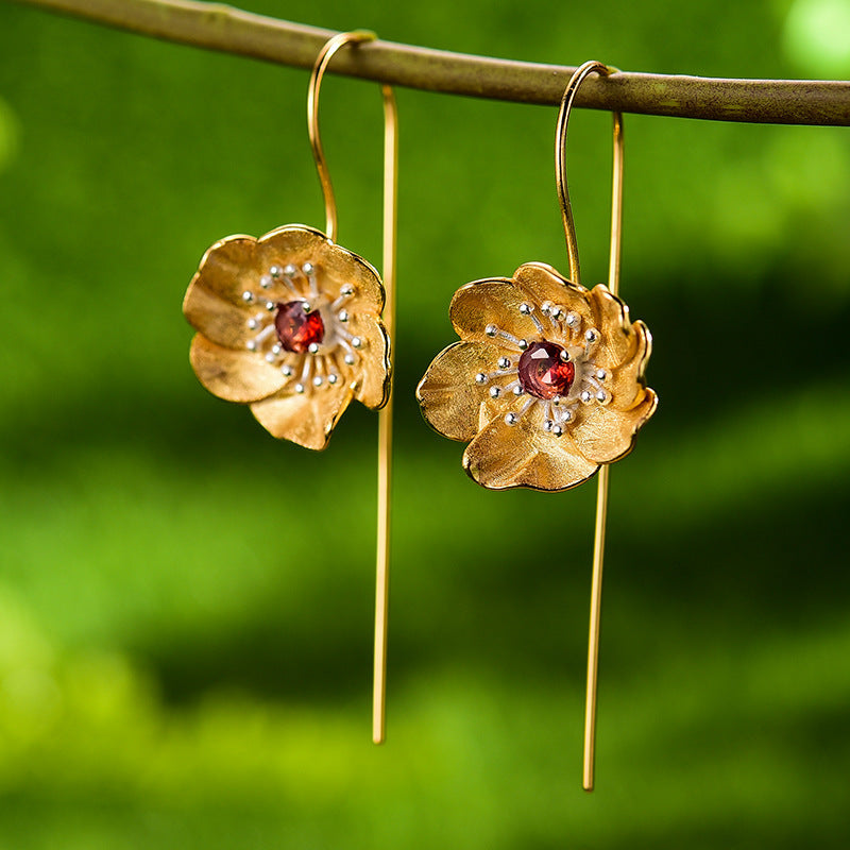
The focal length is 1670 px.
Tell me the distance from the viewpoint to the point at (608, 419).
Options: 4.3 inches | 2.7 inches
4.3 inches

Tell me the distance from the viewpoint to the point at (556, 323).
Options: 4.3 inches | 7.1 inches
4.3 inches

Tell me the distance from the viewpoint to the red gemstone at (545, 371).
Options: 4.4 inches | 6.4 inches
4.4 inches

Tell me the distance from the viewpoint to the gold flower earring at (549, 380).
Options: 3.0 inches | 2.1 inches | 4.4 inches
4.4 inches

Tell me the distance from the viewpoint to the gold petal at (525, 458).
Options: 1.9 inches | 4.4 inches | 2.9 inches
4.4 inches

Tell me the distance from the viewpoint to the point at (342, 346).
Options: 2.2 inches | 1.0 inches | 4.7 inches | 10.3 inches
4.7 inches

